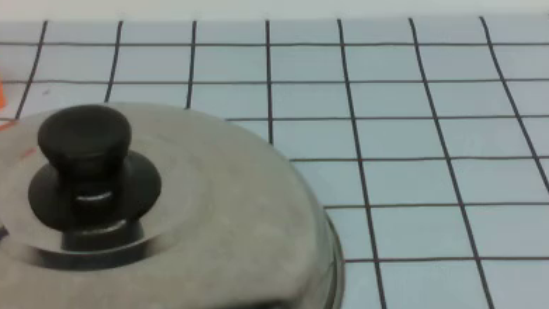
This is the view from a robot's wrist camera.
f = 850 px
1. In standard image coordinates, is the x value of the lid greater than half the image width?
no
2. With a gradient filter shading the lower part of the frame, which of the lid or the black knob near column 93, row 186 receives heavier shading?
the lid
3. Is the claim 'the lid is not on the left side of the photo' correct?
no
4. After exchanging the two side halves of this picture, would the left half contain the black knob?
no
